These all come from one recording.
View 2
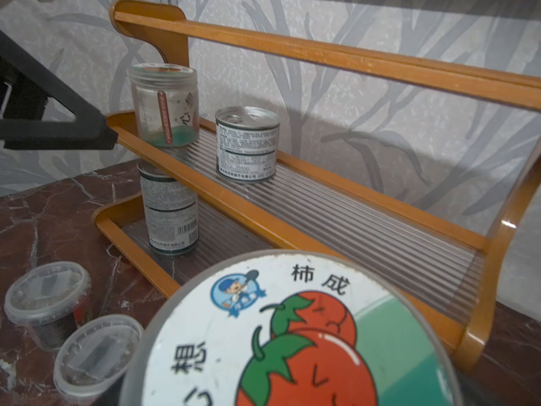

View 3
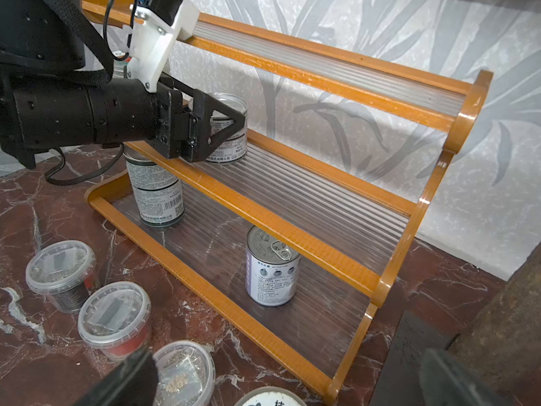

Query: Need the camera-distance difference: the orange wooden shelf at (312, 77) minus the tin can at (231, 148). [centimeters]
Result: About -15 centimetres.
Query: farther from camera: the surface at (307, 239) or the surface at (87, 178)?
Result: My answer is the surface at (87, 178).
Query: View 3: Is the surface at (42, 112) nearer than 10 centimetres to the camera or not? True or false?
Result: False.
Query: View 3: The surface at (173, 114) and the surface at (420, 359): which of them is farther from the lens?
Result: I'd go with the surface at (420, 359).
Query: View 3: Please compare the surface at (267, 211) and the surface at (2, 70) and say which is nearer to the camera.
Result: The surface at (2, 70), it seems.
